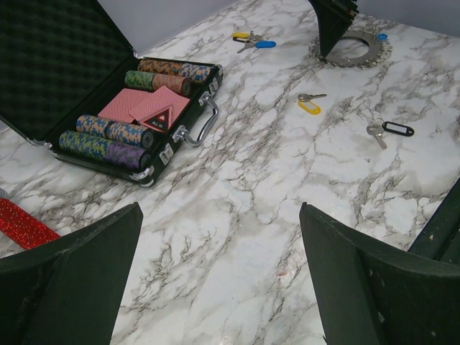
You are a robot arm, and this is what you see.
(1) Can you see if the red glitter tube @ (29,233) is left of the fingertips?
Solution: Yes
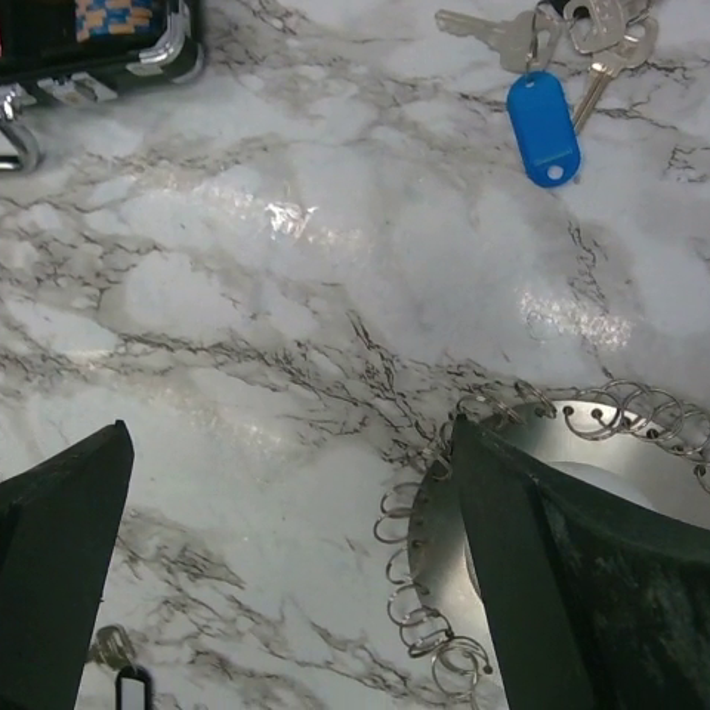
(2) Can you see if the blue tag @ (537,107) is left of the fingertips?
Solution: No
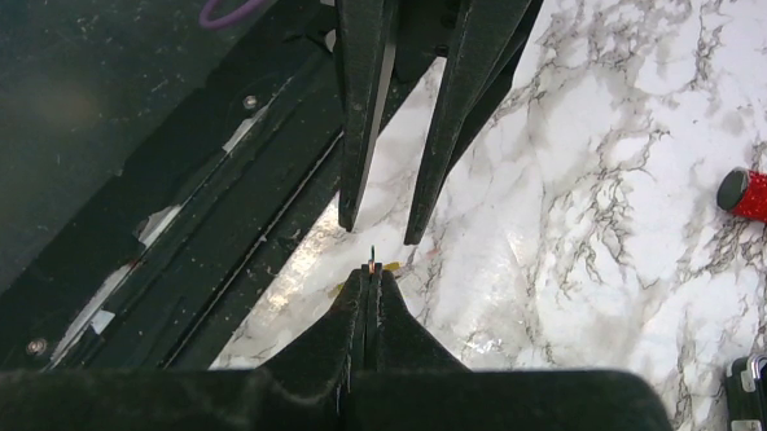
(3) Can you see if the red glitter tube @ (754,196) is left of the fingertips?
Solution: No
